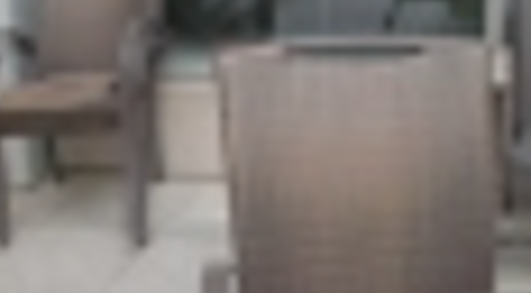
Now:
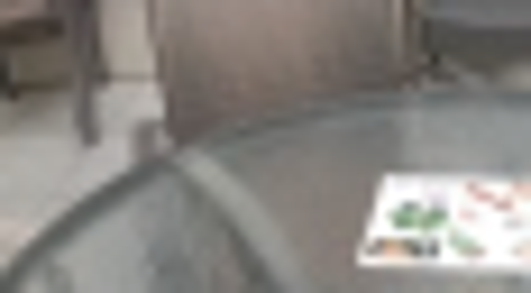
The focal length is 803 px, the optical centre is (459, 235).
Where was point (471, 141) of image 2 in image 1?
out of view
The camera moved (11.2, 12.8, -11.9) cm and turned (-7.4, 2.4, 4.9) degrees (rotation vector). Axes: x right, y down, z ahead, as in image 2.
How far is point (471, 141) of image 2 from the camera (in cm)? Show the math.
Same point in image 1: out of view, so can't triangulate
Depth ≈ 89.1 cm
